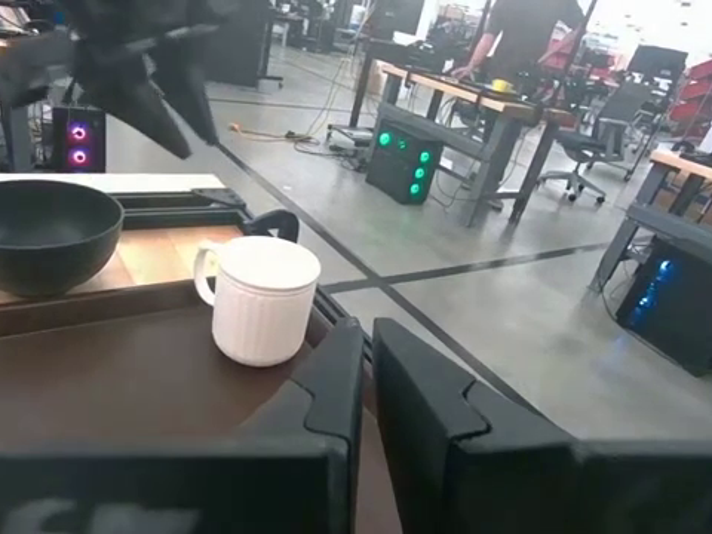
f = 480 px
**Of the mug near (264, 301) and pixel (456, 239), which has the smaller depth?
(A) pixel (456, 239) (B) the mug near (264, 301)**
(B) the mug near (264, 301)

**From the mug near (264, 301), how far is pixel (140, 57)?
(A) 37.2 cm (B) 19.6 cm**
(B) 19.6 cm

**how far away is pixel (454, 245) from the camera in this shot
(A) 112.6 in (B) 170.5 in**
(A) 112.6 in

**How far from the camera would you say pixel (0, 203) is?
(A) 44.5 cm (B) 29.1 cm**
(A) 44.5 cm

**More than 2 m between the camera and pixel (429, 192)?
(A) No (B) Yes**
(B) Yes

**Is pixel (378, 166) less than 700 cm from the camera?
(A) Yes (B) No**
(A) Yes

